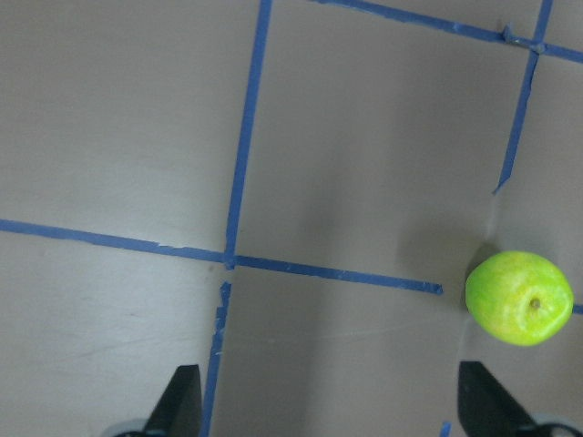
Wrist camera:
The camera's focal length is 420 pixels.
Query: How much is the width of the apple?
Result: 79mm
